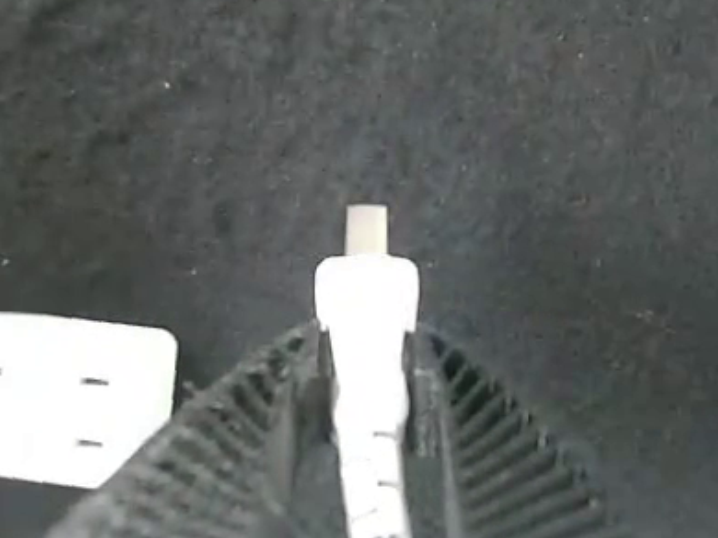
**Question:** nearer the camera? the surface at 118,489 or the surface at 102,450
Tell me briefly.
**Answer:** The surface at 118,489 is the nearer one.

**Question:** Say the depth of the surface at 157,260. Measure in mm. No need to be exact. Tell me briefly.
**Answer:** I'd say 183 millimeters.

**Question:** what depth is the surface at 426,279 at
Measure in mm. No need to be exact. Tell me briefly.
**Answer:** The camera is 178 millimeters from the surface at 426,279.

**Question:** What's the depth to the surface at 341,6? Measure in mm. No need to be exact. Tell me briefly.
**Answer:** 180 millimeters.

